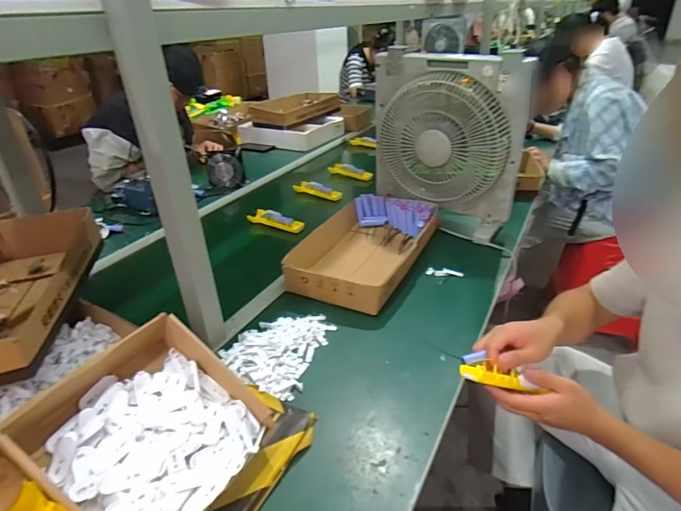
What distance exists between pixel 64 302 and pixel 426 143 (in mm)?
790

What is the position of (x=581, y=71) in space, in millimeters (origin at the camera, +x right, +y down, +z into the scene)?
(810, -619, 1460)

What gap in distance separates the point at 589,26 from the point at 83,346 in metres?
2.549

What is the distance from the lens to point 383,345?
2.490 feet

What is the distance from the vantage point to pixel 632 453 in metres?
0.565

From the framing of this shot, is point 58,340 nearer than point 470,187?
Yes

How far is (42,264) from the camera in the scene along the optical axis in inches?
32.00

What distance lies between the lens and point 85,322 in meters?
0.743

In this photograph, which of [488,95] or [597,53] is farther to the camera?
[597,53]

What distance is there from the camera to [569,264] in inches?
69.30

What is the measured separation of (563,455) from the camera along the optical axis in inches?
32.83

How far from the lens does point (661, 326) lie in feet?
2.251

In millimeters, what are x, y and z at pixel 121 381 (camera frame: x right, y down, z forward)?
(-272, 157, 541)

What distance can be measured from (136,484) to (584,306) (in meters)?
0.719

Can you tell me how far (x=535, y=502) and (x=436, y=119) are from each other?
81.7 cm

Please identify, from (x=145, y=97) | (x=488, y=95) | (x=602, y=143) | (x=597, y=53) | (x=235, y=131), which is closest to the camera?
(x=145, y=97)

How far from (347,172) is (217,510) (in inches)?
46.21

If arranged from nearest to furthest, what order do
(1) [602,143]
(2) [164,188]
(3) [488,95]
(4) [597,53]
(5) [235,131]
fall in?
1. (2) [164,188]
2. (3) [488,95]
3. (1) [602,143]
4. (5) [235,131]
5. (4) [597,53]

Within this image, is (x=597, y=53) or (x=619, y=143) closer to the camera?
(x=619, y=143)

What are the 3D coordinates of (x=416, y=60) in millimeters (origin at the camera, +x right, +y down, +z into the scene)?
(174, -447, 994)

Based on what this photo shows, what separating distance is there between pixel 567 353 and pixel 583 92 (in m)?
0.961

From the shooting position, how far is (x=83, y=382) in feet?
1.680

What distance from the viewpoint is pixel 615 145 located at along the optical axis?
1337 mm
